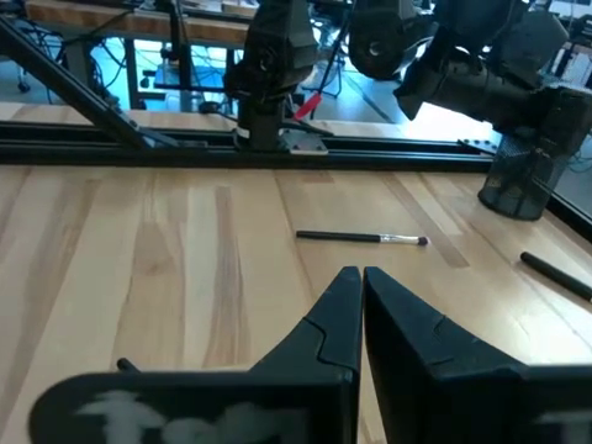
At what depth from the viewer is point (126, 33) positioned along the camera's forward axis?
1.28 metres

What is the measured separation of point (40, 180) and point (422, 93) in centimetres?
38.7

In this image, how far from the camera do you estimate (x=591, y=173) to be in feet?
9.45

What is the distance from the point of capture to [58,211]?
38.2 cm

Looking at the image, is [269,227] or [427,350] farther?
[269,227]

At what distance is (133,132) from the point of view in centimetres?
44.7

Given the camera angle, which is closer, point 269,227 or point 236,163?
point 269,227

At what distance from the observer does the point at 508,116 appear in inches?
15.73

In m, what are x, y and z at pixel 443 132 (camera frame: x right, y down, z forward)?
(0.247, -0.150, 0.651)

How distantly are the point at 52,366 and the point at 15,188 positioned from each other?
230 mm

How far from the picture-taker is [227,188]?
0.45 meters

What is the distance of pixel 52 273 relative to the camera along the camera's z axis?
315mm

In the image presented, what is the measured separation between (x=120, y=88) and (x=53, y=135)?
2058 millimetres

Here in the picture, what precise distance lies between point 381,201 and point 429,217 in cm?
5.8

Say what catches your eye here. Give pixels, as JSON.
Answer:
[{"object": "small black mesh cup", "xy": [516, 185]}]

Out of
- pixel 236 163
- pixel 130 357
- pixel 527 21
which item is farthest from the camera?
pixel 236 163

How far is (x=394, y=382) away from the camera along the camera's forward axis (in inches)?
3.01

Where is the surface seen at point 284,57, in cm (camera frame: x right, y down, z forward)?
(-1.2, -17.3, 42.1)
